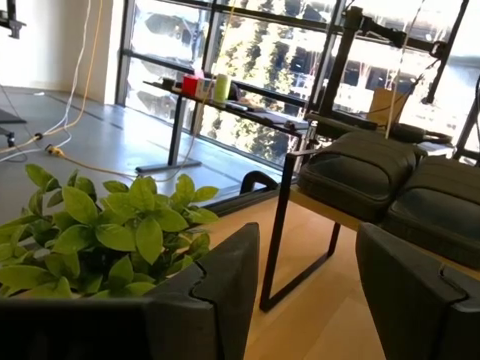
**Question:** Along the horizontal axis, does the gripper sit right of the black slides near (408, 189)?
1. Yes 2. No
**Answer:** 2

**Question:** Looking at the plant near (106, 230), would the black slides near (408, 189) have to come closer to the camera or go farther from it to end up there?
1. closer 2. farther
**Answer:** 1

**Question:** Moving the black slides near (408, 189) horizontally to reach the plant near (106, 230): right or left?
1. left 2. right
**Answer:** 1

